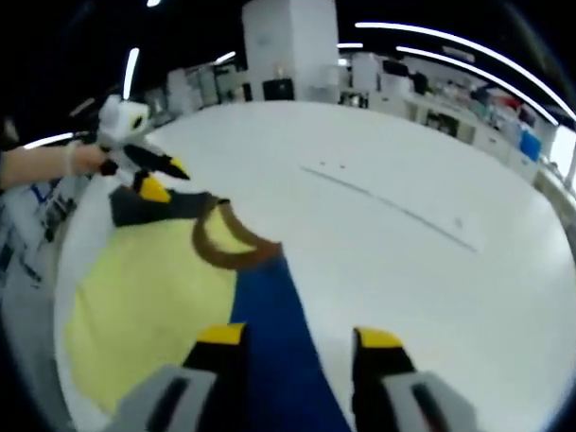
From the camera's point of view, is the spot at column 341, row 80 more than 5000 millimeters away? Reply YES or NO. NO
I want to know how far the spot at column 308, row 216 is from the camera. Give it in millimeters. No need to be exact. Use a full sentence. Seen from the camera, the spot at column 308, row 216 lies at a depth of 239 millimeters.
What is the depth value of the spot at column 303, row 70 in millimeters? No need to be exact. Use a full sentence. The distance from the camera to the spot at column 303, row 70 comes out to 2087 millimeters.
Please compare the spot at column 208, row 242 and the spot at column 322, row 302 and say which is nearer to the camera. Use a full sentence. The nearer to the camera, of the spot at column 208, row 242 and the spot at column 322, row 302, is the spot at column 322, row 302.
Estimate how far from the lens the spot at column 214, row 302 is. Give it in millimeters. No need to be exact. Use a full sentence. The depth of the spot at column 214, row 302 is 155 millimeters.
